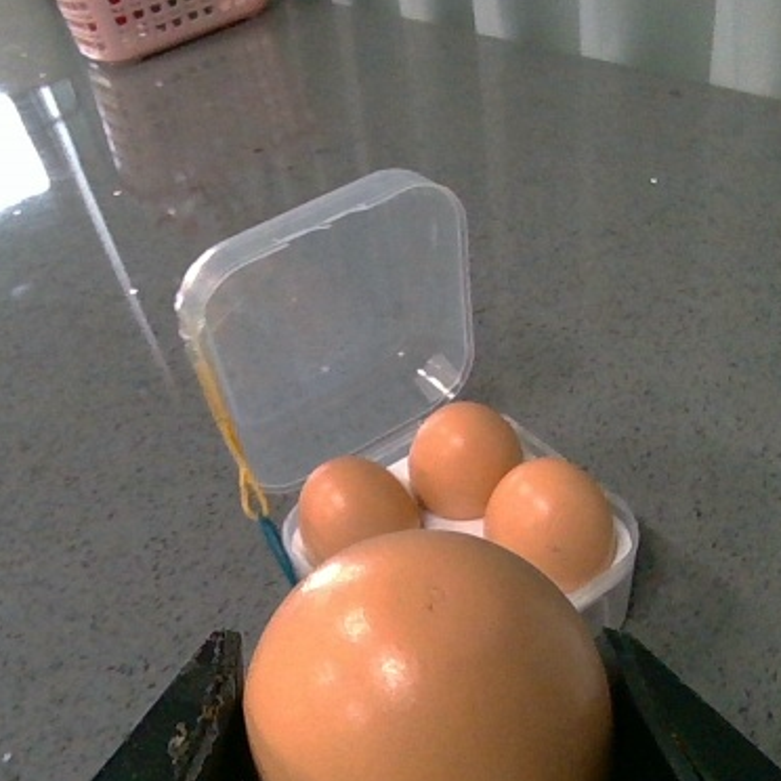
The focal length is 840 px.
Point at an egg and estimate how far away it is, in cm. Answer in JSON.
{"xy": [425, 735], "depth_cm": 7.9}
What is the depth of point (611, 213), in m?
0.49
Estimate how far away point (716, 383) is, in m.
0.36
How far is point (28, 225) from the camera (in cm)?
69.3
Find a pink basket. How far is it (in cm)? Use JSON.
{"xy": [152, 1], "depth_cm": 98.7}
